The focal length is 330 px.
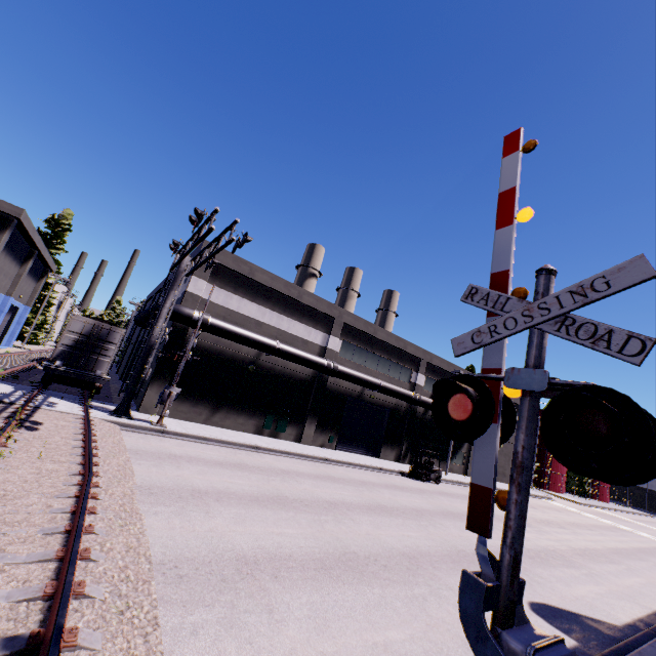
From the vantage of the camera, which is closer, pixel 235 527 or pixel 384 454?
pixel 235 527

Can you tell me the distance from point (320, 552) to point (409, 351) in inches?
976

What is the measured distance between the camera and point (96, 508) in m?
6.61

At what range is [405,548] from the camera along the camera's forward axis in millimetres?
9695

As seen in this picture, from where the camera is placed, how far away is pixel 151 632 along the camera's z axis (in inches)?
162

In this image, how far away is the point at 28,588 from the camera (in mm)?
4109

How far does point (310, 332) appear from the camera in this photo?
2522cm

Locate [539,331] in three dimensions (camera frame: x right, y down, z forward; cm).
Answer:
(225, 4, 349)

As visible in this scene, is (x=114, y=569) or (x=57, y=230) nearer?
(x=114, y=569)

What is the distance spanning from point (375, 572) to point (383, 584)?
1.62 ft

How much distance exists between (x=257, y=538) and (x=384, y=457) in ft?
77.0

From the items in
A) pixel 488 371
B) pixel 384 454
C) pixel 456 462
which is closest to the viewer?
pixel 488 371

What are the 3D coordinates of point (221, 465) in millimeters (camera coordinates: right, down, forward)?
(-4258, 5533, 13164)

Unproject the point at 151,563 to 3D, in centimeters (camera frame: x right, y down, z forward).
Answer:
(-303, 404, 563)

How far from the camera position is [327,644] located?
16.1ft

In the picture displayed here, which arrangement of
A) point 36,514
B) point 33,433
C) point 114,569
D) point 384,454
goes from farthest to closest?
point 384,454, point 33,433, point 36,514, point 114,569

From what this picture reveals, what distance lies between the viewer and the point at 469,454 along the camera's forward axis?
1425 inches

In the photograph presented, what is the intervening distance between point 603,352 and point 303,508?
10183 mm

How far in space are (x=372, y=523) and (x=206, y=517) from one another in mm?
5874

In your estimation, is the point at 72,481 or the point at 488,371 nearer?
the point at 488,371

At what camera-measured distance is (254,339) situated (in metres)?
21.1

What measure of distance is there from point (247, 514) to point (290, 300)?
1695 centimetres

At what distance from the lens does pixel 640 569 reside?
1562 centimetres
